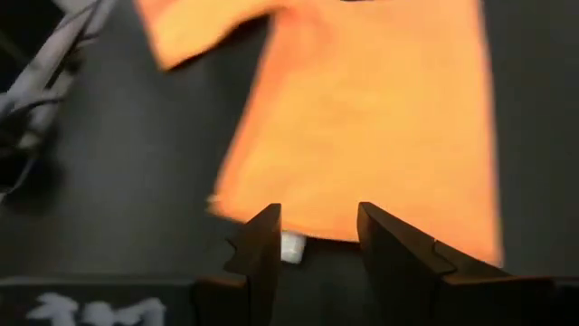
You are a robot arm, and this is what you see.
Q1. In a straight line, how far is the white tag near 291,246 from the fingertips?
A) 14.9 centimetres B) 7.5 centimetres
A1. B) 7.5 centimetres

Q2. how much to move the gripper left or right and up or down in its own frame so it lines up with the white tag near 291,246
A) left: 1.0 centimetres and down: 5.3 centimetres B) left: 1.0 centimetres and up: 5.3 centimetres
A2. A) left: 1.0 centimetres and down: 5.3 centimetres

